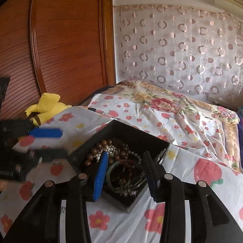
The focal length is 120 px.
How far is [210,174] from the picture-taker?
0.169m

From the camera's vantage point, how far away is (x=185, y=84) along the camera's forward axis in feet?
5.238

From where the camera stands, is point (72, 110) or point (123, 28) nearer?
point (72, 110)

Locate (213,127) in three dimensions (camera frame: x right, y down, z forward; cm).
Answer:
(69.7, 3.6, 66.6)

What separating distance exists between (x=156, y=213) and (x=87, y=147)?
0.167 m

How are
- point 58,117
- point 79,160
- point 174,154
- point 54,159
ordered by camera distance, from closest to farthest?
1. point 54,159
2. point 79,160
3. point 174,154
4. point 58,117

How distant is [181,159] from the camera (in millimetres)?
214

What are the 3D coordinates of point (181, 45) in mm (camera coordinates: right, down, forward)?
(880, -1155, 1274)

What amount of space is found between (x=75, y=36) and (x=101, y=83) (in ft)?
1.981

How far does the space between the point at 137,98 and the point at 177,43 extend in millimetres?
1231

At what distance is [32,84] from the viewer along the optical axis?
60.0cm

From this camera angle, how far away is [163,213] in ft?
0.431

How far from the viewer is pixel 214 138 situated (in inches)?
21.77

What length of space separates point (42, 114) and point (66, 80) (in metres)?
0.391

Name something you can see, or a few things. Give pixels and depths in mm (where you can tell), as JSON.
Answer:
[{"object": "wooden wardrobe door", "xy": [51, 46], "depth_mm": 589}, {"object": "yellow plush toy", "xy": [45, 108], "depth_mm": 558}, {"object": "black box", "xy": [139, 138], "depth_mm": 213}, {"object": "dark green bangle", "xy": [115, 166]}, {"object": "flowered bedsheet", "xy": [191, 129], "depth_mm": 653}]

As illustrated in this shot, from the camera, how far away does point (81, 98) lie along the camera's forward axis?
3.385 ft

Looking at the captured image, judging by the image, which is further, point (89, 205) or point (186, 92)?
point (186, 92)

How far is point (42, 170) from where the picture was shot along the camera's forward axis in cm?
20.1
